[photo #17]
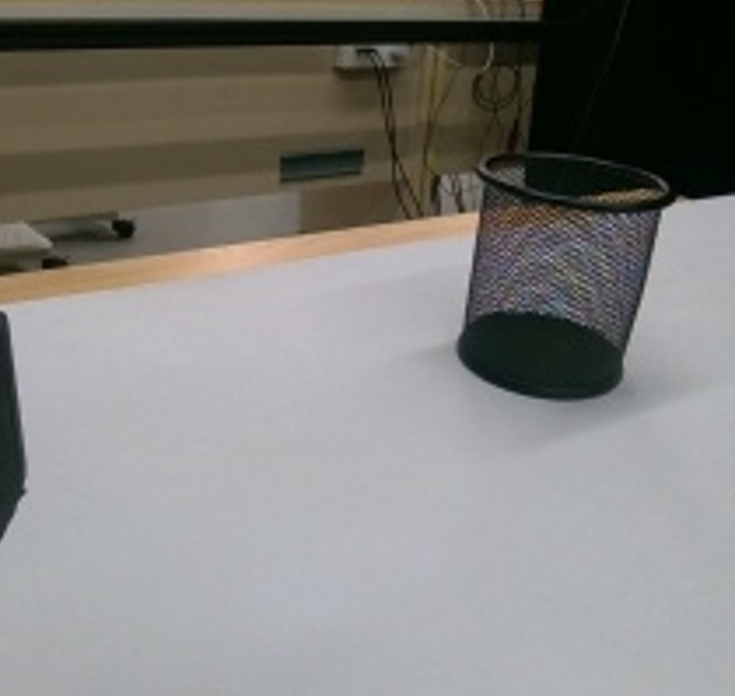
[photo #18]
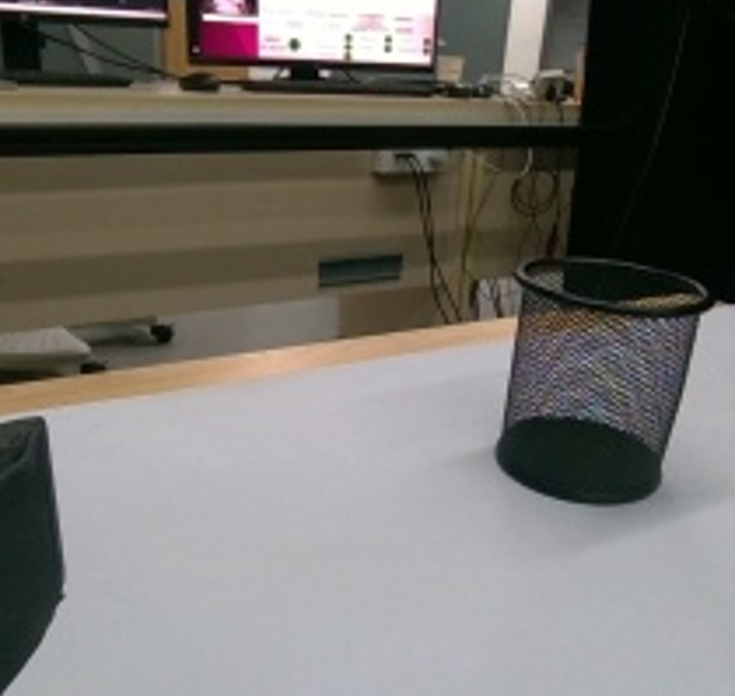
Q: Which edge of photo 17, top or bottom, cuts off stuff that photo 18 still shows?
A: top
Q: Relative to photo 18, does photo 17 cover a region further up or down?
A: down
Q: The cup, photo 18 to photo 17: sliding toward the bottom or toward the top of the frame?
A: toward the top
